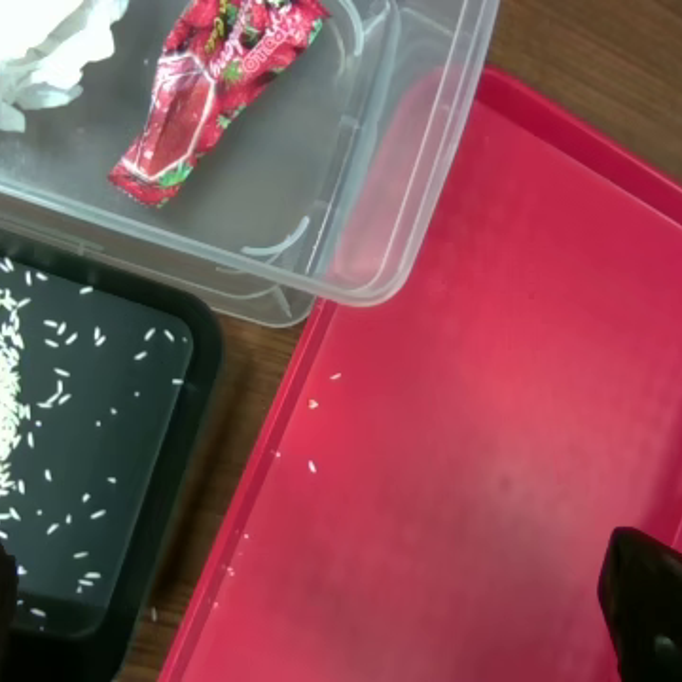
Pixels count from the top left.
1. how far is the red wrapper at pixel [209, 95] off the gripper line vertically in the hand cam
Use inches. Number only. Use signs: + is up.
2.0
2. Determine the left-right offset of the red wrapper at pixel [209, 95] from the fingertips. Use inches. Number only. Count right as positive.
-1.8
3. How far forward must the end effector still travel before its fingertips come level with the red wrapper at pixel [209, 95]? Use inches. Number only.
9.3
